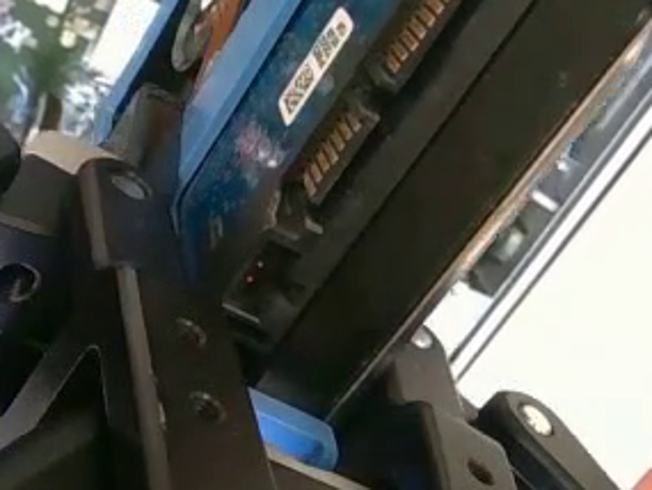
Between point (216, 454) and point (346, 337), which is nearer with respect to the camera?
point (216, 454)

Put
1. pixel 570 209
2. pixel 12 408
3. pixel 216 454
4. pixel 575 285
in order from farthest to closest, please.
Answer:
pixel 575 285 → pixel 570 209 → pixel 12 408 → pixel 216 454

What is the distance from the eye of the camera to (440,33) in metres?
0.100

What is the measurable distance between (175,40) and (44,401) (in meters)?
0.102

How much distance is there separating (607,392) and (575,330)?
6.6 cm

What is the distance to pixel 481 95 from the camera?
0.099 m

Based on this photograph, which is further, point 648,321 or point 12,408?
point 648,321

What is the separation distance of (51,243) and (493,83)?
54mm

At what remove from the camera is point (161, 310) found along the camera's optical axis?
0.093 meters

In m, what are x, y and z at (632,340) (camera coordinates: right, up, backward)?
(0.198, -0.062, -0.628)

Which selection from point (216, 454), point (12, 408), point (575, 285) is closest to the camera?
point (216, 454)

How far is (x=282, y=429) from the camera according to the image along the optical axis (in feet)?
0.366

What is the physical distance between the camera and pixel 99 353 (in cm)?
8.9

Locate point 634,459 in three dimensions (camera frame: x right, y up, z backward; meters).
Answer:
(0.220, -0.154, -0.695)

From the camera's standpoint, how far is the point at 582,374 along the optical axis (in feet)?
2.076

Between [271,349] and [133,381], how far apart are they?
0.034 m

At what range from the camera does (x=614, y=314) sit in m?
0.611

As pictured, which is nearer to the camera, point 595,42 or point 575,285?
point 595,42

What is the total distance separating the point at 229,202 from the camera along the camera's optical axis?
0.118 meters

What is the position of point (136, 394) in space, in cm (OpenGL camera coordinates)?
(-1.7, -1.3, -8.1)

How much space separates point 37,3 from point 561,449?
0.376 metres

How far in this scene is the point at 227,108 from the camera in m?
0.128

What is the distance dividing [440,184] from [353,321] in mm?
20
